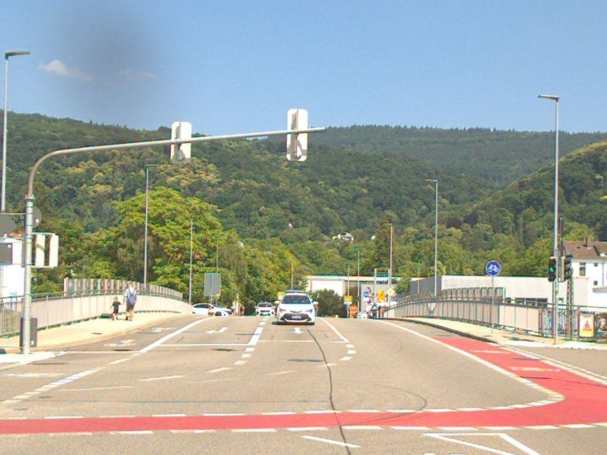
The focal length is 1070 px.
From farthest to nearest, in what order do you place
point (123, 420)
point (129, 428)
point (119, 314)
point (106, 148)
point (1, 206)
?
point (119, 314) > point (1, 206) > point (106, 148) > point (123, 420) > point (129, 428)

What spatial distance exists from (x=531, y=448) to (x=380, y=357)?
17189 millimetres

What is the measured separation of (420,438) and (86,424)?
4.10m

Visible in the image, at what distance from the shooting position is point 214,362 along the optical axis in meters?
26.3

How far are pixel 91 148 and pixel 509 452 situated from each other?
1956 cm

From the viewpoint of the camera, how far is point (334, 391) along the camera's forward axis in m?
18.0

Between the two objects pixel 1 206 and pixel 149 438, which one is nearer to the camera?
pixel 149 438

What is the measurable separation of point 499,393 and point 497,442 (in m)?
7.07

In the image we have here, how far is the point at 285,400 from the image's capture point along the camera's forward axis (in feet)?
54.4

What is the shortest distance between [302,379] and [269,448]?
31.8 ft

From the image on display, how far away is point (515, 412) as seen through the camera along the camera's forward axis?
1579 cm

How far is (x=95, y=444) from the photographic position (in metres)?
11.2

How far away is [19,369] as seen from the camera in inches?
916

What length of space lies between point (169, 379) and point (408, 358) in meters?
9.81

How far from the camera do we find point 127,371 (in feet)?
74.7

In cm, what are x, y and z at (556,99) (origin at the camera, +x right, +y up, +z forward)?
(1003, 483, 4278)

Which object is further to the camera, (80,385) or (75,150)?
(75,150)

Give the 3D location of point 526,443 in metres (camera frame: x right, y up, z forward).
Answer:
(2.55, -2.35, 12.12)

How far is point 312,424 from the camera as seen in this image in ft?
43.2

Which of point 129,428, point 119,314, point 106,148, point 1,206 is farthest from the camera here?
point 119,314

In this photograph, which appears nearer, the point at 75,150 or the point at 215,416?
the point at 215,416

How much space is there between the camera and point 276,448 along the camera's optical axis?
434 inches

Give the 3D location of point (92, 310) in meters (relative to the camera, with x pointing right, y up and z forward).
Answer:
(-9.66, -3.66, 48.87)
